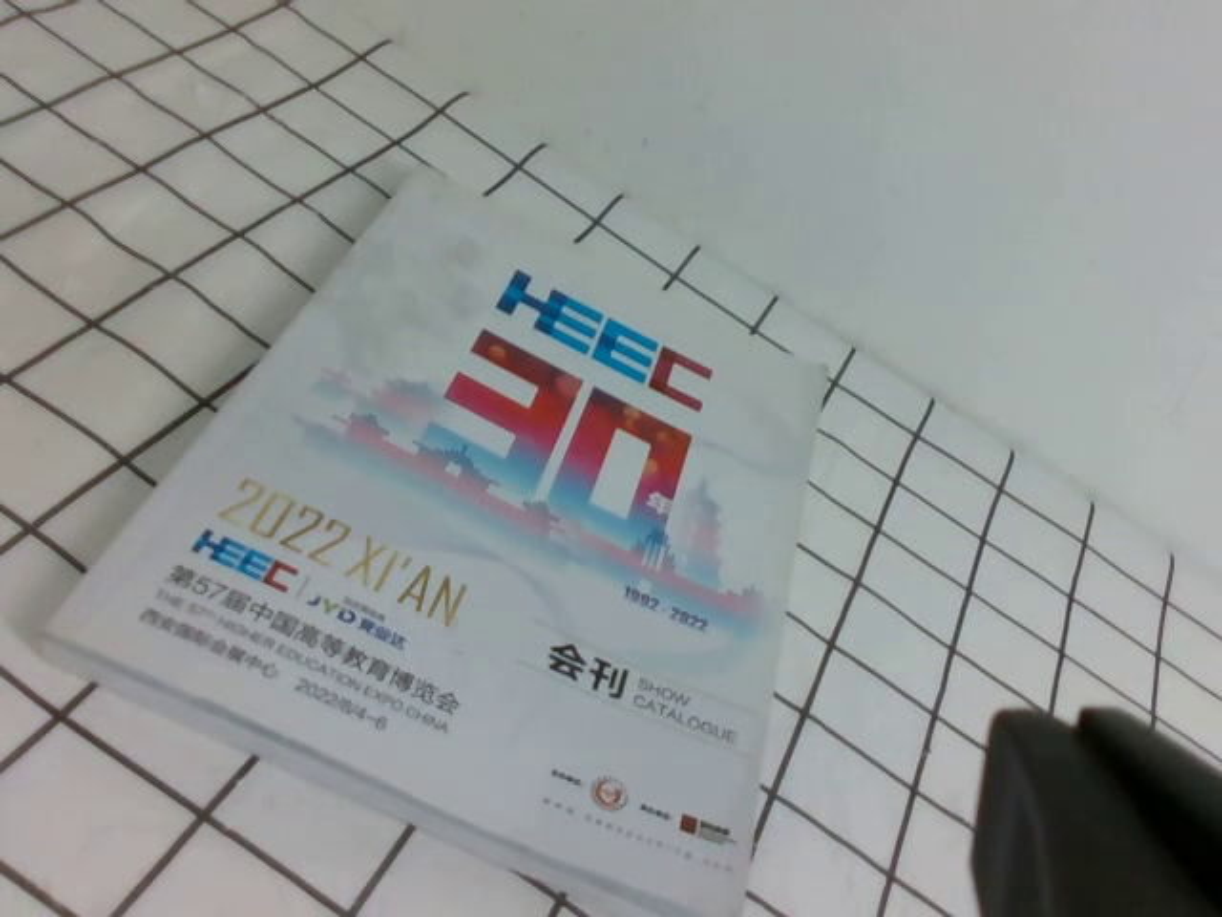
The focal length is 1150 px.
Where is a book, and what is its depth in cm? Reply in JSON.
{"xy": [464, 564], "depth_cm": 39.4}
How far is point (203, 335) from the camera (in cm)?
43.2
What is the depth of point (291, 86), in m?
0.555
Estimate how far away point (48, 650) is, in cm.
32.8
